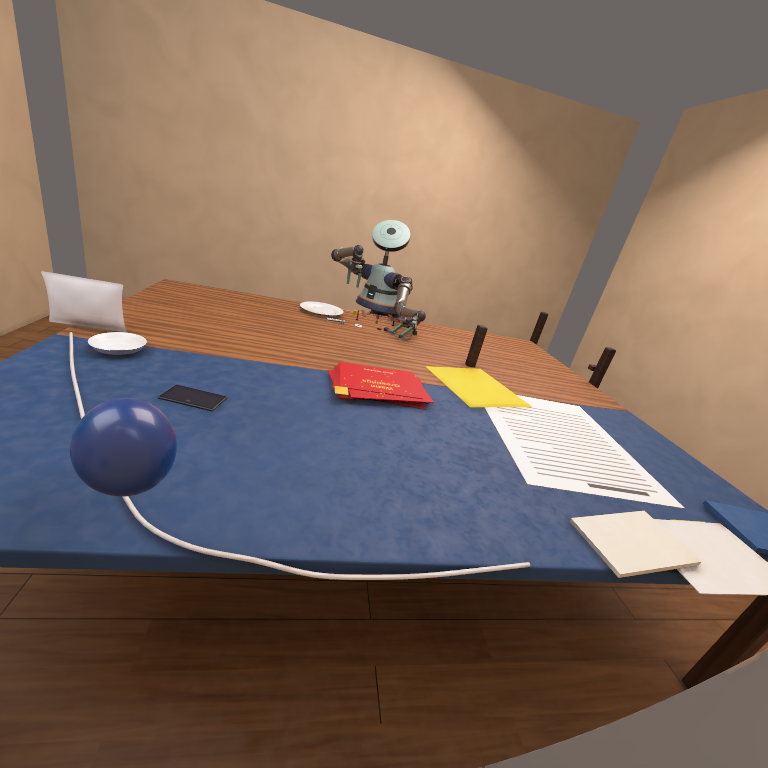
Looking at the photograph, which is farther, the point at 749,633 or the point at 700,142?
the point at 700,142

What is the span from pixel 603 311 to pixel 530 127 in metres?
1.963

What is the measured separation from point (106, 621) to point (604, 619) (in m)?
1.931

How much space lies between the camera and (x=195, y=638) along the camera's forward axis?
126.1cm

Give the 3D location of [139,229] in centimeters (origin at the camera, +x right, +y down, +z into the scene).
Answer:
(-236.7, -149.6, 368.1)

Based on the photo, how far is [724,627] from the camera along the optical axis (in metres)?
1.750

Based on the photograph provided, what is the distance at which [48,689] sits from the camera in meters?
1.069

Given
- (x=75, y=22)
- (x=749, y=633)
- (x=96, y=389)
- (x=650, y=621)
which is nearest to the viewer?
(x=96, y=389)

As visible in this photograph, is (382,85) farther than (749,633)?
Yes

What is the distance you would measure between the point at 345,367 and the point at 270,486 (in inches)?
30.45

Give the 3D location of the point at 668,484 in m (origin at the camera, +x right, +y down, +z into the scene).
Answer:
(1.024, 0.362, 1.369)

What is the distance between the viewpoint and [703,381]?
285.6 cm

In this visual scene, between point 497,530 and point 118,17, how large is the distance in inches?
179.29

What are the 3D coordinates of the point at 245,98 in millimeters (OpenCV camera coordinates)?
(-1219, -2512, 3346)

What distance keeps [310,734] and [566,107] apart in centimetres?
493.6

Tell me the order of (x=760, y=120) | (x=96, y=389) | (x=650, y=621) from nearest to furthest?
(x=96, y=389) < (x=650, y=621) < (x=760, y=120)

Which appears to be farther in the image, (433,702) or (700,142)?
(700,142)

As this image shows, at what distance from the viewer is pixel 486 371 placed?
6.792 feet

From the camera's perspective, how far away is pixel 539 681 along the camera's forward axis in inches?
53.69

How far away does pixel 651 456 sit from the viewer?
1546 mm

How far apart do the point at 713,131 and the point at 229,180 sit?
4.128 metres

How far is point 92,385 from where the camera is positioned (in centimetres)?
118.4

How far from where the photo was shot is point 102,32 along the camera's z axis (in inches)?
119.92
